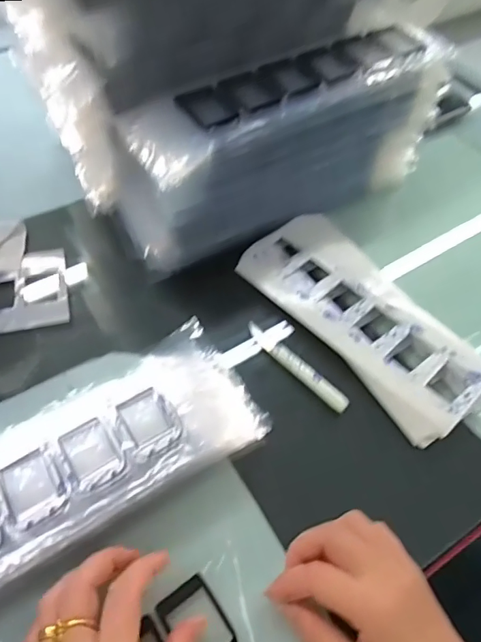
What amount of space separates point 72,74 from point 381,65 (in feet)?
0.868

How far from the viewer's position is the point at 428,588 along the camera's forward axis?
30.2 centimetres

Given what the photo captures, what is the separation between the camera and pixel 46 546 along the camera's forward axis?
0.281 metres

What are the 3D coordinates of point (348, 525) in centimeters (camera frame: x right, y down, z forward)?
(6.9, 13.1, 30.8)

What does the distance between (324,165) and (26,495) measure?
1.276 feet

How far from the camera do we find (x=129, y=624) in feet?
0.853

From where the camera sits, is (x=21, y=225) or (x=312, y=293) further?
(x=21, y=225)

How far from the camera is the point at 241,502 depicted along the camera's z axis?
0.352 m

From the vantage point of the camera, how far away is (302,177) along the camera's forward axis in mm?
481

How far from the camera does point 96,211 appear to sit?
46.8 centimetres

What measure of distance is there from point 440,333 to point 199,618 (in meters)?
0.286

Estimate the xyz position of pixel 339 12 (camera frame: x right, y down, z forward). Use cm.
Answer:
(9.6, -29.9, 46.6)

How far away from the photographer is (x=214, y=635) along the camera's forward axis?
300mm

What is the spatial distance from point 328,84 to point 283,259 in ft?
0.511

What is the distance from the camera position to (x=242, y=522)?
1.128ft

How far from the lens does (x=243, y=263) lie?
45.9 centimetres

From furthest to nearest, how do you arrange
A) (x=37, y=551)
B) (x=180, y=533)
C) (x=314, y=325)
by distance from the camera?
(x=314, y=325)
(x=180, y=533)
(x=37, y=551)

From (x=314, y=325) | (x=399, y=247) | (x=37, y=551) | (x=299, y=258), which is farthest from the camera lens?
(x=399, y=247)

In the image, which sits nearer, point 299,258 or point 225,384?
point 225,384

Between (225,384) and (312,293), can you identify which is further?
(312,293)

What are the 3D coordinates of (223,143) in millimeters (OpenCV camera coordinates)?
(-13, -136, 369)

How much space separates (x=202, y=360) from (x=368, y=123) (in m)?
0.286

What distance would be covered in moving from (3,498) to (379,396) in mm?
280
